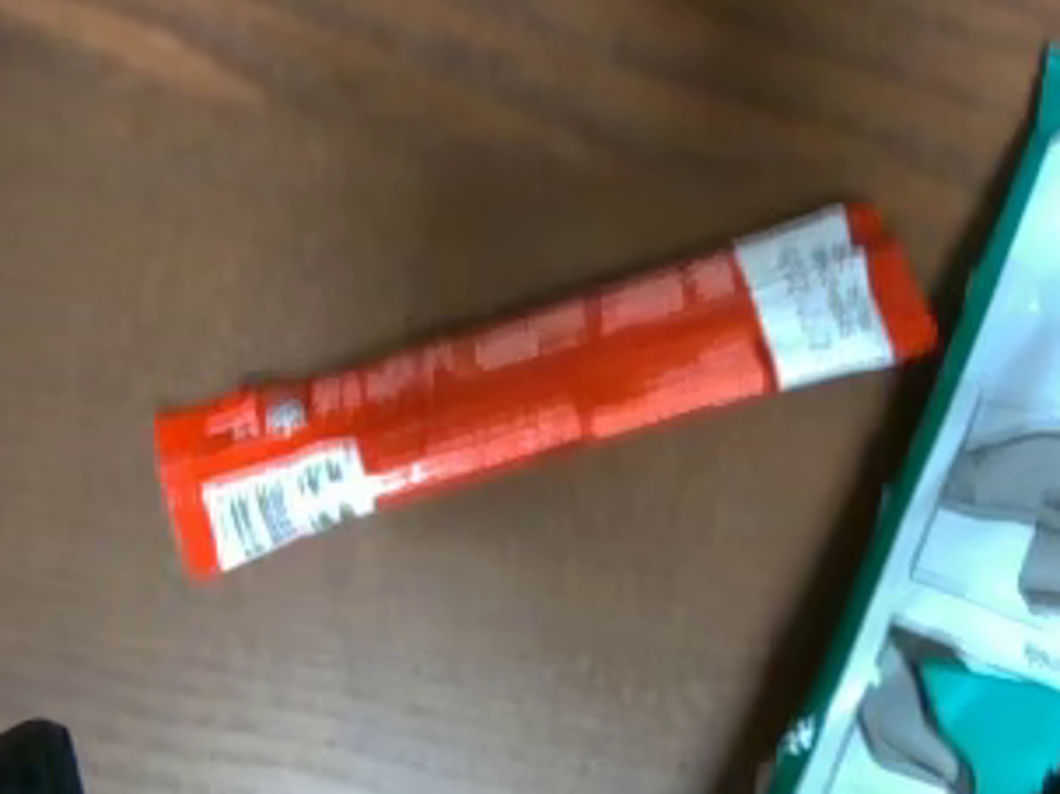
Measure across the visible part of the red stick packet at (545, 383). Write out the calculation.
Real size ≈ 15.6 cm
Edges: (168, 500), (907, 271)
Size in pixels = √((907 − 168)² + (500 − 271)²) = 774 px
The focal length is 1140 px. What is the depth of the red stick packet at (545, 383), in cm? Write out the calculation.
Distance from the camera = focal length × real size ÷ size in pixels = 1140 × 15.6 ÷ 774 = 23.0 cm
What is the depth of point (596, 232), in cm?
24.0
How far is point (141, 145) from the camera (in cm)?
23.9
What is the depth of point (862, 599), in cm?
21.1
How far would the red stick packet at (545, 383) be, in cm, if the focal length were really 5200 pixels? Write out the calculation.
Distance from the camera = focal length × real size ÷ size in pixels = 5200 × 15.6 ÷ 774 = 104.8 cm
